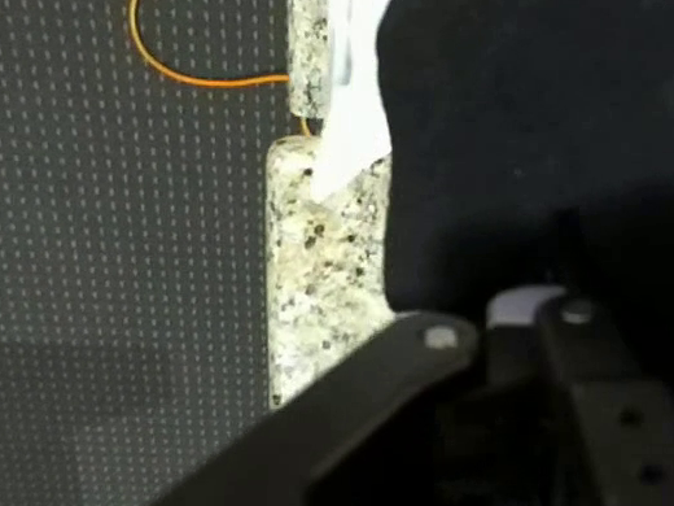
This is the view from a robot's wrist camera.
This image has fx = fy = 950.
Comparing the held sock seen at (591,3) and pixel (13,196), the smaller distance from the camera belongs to the held sock seen at (591,3).
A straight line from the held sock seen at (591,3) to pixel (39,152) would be 65.4 in long.
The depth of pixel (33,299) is 73.7 in.
